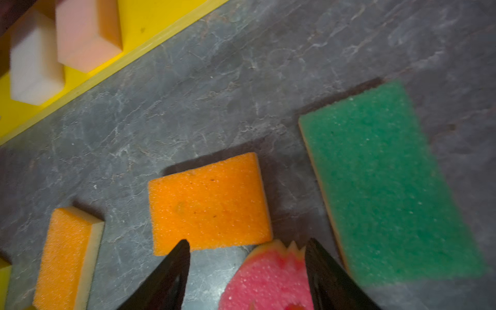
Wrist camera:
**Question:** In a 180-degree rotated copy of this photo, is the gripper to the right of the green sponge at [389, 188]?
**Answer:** yes

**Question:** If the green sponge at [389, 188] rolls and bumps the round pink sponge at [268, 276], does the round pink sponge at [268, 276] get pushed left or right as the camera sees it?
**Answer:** left

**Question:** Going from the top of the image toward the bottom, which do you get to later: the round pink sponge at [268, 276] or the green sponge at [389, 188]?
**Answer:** the round pink sponge

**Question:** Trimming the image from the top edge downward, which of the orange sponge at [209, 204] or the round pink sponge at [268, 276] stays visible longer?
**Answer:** the round pink sponge

